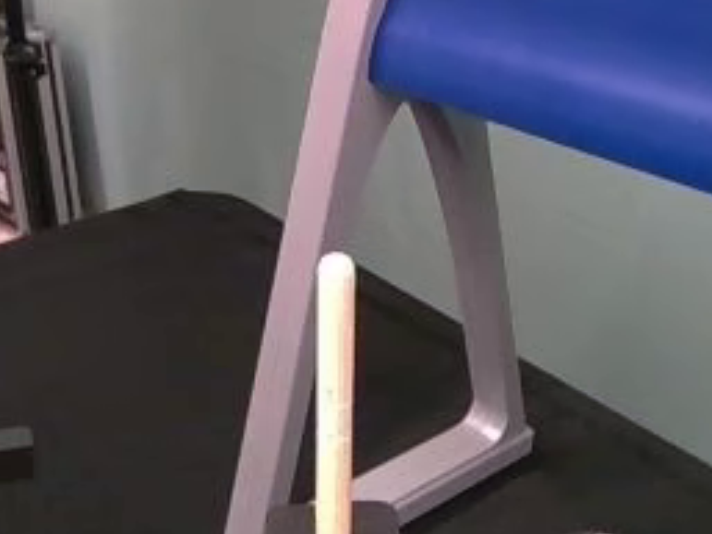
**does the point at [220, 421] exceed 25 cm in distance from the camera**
Yep

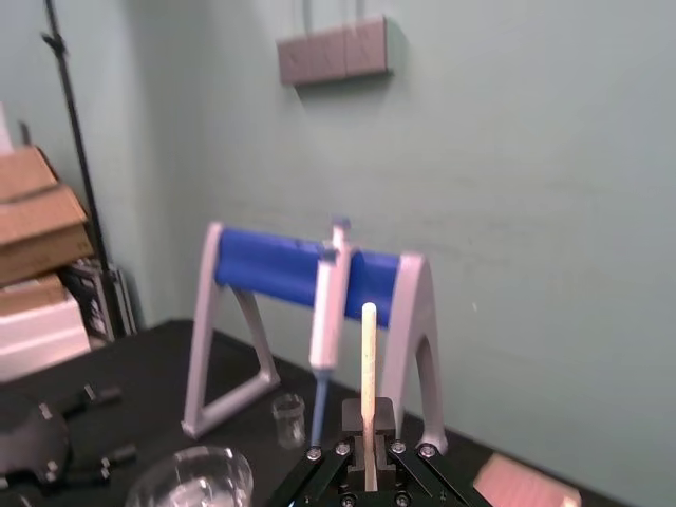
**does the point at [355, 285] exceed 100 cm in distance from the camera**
Nope

